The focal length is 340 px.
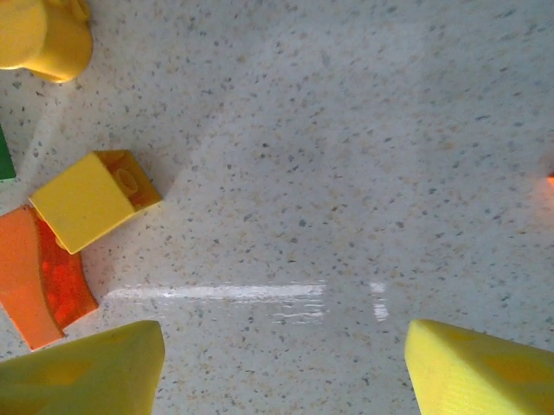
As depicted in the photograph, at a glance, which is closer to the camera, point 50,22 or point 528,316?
point 50,22

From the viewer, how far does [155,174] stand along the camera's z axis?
175mm

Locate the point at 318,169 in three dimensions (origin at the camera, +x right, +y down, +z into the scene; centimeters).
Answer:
(2.0, -2.1, 17.1)

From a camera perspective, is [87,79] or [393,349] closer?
[87,79]

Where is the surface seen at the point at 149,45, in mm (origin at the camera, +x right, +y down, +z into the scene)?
(-62, -80, 162)

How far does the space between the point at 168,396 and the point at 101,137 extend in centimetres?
15.4

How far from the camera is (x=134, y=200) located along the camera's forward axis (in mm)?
152

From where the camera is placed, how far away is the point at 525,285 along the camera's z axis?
178mm

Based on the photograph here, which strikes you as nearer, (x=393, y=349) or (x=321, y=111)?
(x=321, y=111)

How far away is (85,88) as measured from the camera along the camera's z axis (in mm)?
168

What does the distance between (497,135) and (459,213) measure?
0.138ft

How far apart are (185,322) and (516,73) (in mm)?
211

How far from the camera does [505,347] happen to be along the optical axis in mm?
71

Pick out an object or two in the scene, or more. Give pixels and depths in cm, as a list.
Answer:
- yellow brick (91, 198): 14.6 cm

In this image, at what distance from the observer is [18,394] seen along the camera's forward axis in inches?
2.27

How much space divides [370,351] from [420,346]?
11.6 centimetres

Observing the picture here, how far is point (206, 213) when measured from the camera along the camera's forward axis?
7.01 inches

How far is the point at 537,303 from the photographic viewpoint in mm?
180
